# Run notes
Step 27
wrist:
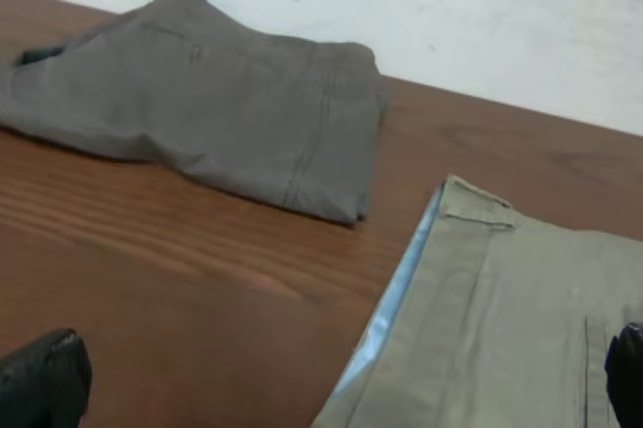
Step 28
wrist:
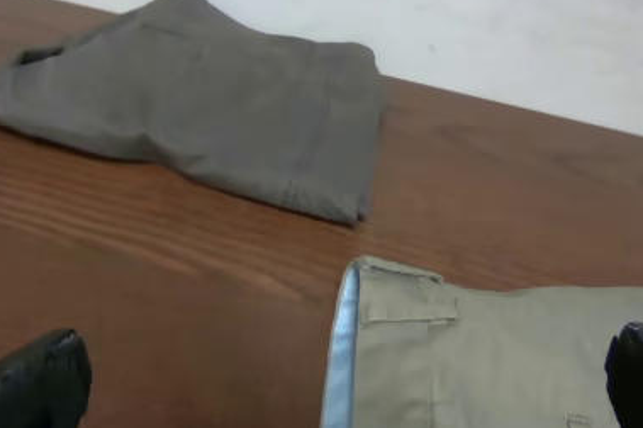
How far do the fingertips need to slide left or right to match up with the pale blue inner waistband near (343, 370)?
left: 0.003 m
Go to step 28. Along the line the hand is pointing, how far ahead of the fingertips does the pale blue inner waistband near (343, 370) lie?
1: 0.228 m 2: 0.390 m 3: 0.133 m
3
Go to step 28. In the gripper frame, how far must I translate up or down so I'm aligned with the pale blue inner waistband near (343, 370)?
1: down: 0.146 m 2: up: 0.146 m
1
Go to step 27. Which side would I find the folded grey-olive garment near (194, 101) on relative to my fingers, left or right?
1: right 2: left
2
